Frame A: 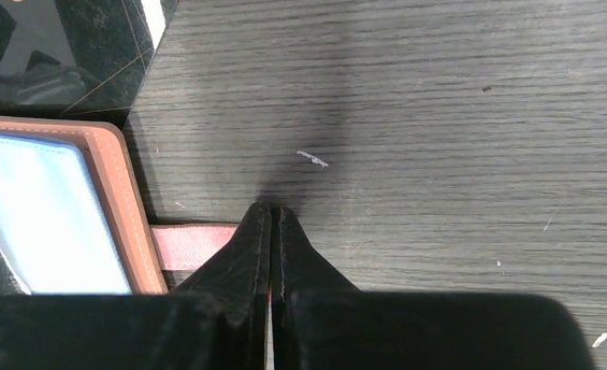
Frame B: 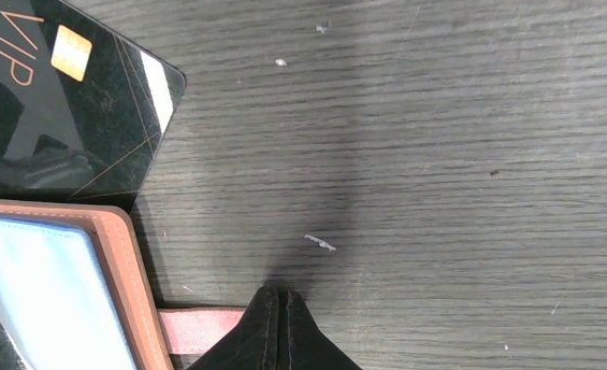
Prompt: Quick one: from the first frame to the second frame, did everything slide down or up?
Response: down

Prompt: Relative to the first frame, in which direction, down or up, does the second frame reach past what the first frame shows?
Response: up

